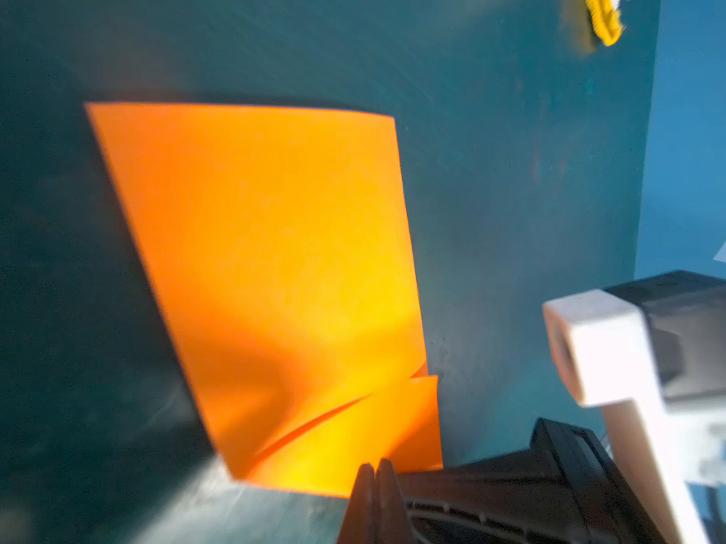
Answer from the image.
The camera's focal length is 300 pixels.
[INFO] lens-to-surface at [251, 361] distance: 10.1 centimetres
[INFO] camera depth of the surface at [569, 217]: 25.8 centimetres
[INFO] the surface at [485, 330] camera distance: 18.9 centimetres
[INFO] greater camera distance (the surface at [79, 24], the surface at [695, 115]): The surface at [695, 115]
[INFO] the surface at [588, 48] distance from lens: 25.3 centimetres
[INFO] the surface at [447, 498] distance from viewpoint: 12.5 centimetres
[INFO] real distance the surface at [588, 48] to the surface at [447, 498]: 33.0 centimetres
